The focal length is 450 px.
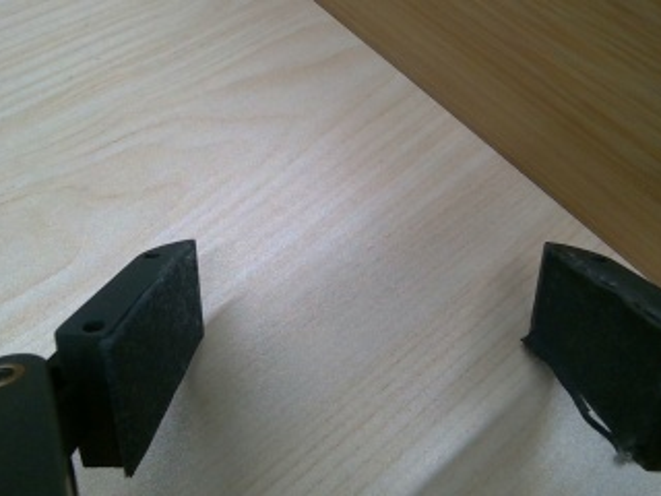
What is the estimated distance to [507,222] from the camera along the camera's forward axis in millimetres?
116

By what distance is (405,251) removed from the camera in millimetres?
113

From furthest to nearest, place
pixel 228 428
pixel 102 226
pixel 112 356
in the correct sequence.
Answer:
pixel 102 226 > pixel 228 428 > pixel 112 356

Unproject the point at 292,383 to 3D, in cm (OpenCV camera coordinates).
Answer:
(-0.8, 3.0, 9.8)

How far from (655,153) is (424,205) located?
0.167ft

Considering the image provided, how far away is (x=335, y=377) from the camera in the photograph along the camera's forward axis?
9.8 cm

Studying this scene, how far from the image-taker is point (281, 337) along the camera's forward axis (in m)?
0.103

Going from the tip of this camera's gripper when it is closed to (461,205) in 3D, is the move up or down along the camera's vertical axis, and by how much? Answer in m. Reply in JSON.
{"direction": "up", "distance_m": 0.019}

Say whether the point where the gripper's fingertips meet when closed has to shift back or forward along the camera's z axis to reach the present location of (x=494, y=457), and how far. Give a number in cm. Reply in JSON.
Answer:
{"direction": "back", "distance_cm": 2.3}

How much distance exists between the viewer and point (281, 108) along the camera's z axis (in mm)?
136

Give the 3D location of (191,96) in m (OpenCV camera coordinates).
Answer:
(-0.043, -0.047, 0.140)

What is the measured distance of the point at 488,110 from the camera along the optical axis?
0.121 meters

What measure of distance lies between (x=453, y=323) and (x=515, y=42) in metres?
0.066

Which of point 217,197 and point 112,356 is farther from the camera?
point 217,197

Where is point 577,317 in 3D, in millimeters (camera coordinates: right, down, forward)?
(43, 12, 78)

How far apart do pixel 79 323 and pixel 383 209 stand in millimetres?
77

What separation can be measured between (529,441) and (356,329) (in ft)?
0.140

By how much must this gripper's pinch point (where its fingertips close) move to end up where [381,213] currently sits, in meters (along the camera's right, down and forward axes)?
(0.004, -0.016, 0.005)

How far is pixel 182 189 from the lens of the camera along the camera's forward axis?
0.403 ft

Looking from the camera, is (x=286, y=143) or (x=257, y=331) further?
(x=286, y=143)

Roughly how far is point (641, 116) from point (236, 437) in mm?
105

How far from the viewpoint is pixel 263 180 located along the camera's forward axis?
0.406 ft

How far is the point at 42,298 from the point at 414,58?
12.0 cm

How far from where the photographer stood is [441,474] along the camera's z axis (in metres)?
0.089

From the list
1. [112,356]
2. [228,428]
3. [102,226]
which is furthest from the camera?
[102,226]

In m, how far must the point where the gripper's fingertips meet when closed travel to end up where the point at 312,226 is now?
0.020
